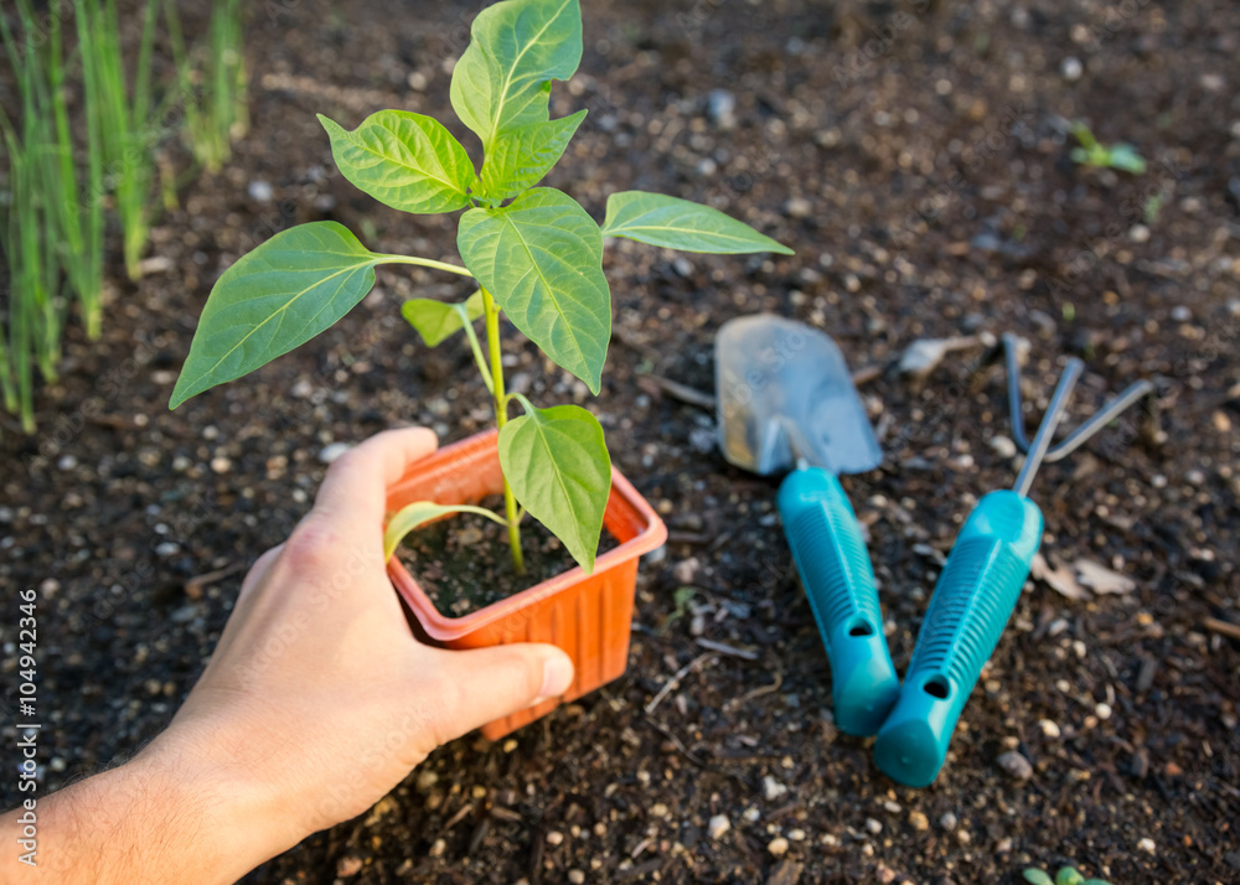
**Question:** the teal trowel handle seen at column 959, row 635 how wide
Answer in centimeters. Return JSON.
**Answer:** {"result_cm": 3.0}

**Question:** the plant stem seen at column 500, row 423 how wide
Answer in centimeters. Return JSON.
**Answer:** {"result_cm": 0.4}

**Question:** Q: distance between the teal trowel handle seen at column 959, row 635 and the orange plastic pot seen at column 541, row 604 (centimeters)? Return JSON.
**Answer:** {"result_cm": 17.0}

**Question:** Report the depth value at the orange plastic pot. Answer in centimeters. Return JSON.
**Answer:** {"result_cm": 50.2}

